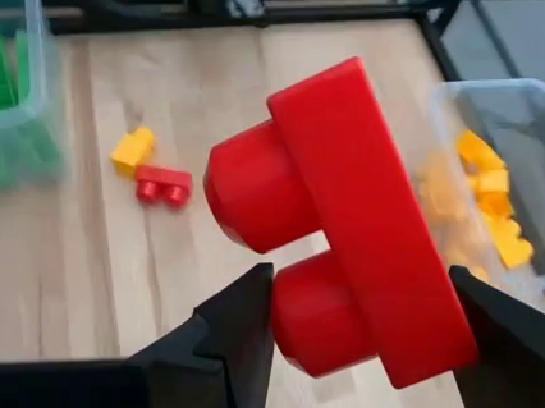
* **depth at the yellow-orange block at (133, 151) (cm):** 50.2
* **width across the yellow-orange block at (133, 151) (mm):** 39
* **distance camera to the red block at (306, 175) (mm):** 79
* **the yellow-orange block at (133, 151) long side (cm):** 6.4
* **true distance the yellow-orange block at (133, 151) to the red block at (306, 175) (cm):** 48.7
